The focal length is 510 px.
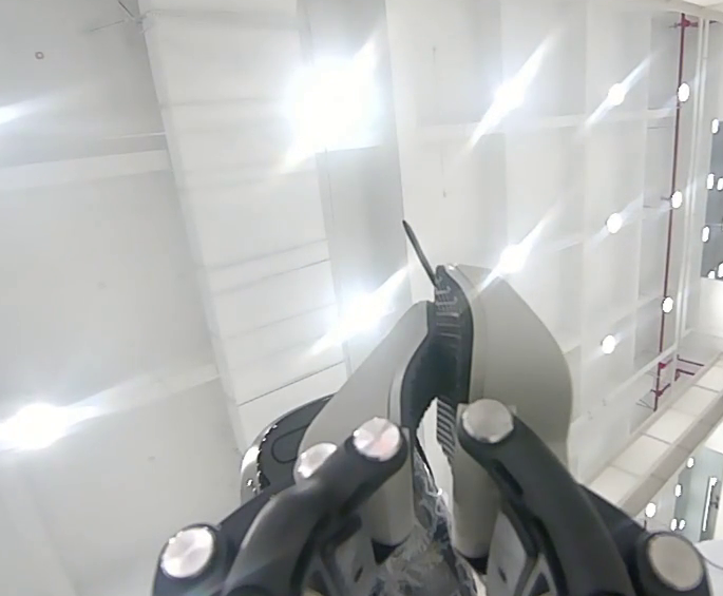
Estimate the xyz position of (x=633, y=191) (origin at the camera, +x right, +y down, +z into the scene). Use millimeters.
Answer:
(4891, -1937, 8519)

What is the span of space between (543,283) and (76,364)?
6060mm

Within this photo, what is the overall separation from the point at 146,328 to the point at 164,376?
0.465m

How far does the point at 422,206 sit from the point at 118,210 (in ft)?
10.481

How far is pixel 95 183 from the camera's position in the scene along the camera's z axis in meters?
4.151

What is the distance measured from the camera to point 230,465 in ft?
16.711

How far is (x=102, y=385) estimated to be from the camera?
4376mm

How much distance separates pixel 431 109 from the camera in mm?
5747

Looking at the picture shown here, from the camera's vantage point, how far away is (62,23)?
387.1 centimetres

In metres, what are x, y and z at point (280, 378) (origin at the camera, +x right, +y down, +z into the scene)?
(-0.747, 0.751, 4.999)

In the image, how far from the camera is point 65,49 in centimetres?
391.6

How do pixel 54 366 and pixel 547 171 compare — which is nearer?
pixel 54 366

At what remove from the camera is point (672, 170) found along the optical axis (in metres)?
9.339

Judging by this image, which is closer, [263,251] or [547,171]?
[263,251]

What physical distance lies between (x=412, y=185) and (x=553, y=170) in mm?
2757

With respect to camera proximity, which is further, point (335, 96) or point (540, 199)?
point (540, 199)

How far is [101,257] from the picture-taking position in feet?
13.936
